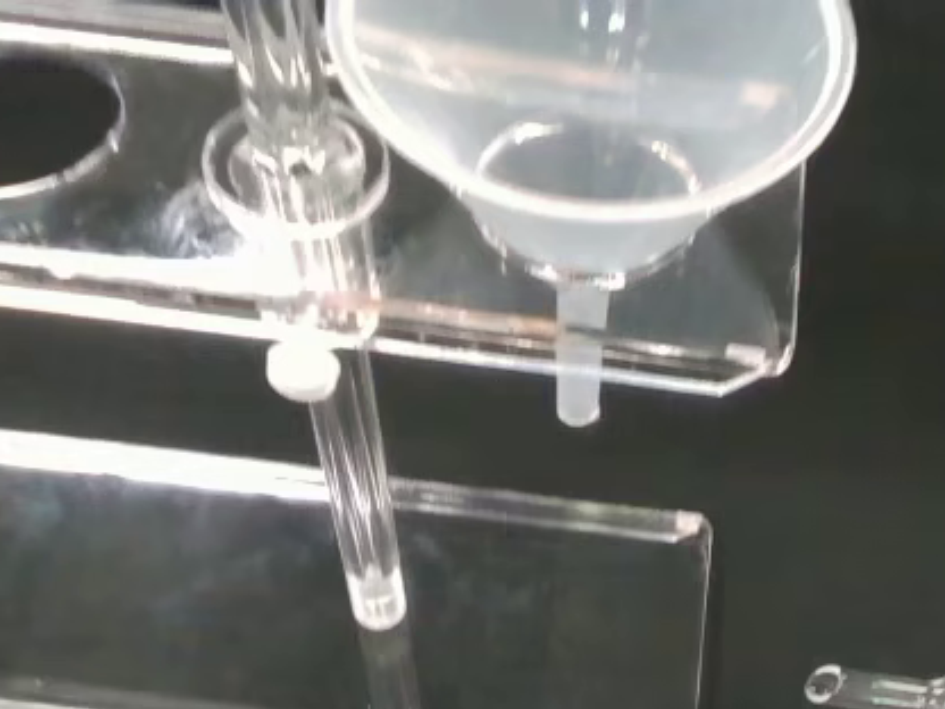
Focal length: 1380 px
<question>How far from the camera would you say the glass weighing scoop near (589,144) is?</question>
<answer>269 mm or so.</answer>
